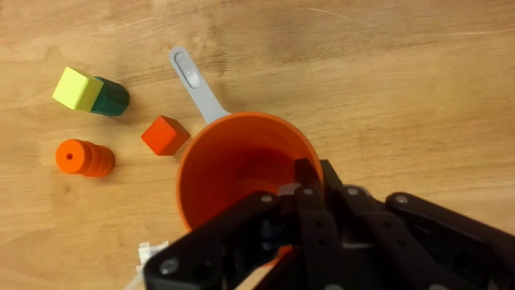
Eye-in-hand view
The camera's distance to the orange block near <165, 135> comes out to 11.8 inches.
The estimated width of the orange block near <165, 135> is 1.6 inches.
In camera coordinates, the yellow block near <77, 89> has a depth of 11.1 inches.
